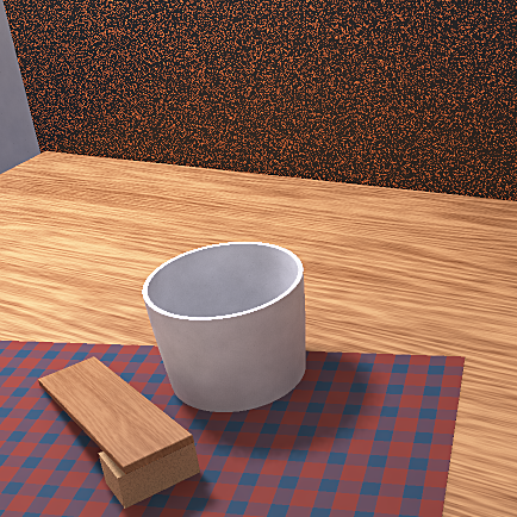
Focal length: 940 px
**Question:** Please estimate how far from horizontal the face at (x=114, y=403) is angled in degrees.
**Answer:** 9°

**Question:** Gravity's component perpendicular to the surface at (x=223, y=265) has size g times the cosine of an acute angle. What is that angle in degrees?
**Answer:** 86°

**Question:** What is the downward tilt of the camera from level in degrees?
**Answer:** 26°

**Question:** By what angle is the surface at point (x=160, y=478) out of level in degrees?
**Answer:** 90°

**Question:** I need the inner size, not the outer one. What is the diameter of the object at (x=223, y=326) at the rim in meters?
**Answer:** 0.127 m

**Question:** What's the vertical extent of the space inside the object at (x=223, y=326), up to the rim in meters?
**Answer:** 0.090 m

